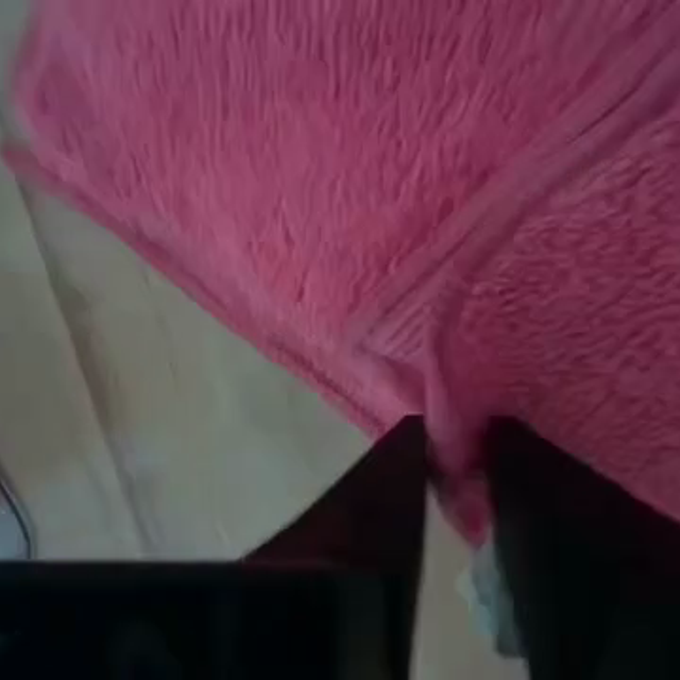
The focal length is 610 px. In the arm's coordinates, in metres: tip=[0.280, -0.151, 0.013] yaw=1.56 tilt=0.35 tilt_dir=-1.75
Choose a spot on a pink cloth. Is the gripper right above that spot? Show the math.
Pink cloth: at (616, 220)
Spot straight below the gripper: (484, 427)
Gap right in the image ~ 0.022 m
Gap up in the image ~ 0.040 m
Image right, in the arm's axes = (cos(yaw), sin(yaw)) = (cos(1.56), sin(1.56)) = (0.011, 1.000)
Image up, in the arm's axes = (-sin(yaw), cos(yaw)) = (-1.000, 0.011)
Move = gap right * image right + gap up * image up = 0.022 * (0.011, 1.000) + 0.040 * (-1.000, 0.011) = (-0.040, 0.022) m
Target = tip + move = (0.280, -0.151) + (-0.040, 0.022) = (0.240, -0.129) m
Distance to move = sqrt((-0.040)**2 + 0.022**2) = 0.046 m
Lined up (within 0.02 m)? 0.046 >= 0.02, so no
